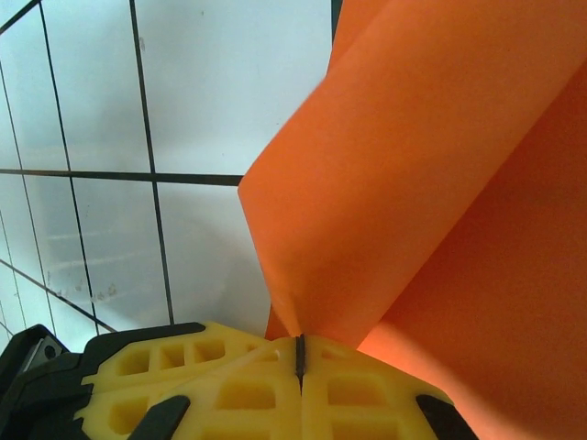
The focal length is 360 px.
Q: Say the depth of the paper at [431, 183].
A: 8.1 cm
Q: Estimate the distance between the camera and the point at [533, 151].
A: 7.2 cm
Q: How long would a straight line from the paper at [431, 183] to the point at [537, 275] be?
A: 2.9 cm
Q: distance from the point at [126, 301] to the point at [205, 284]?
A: 8.4 cm
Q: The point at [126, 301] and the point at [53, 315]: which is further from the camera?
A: the point at [53, 315]
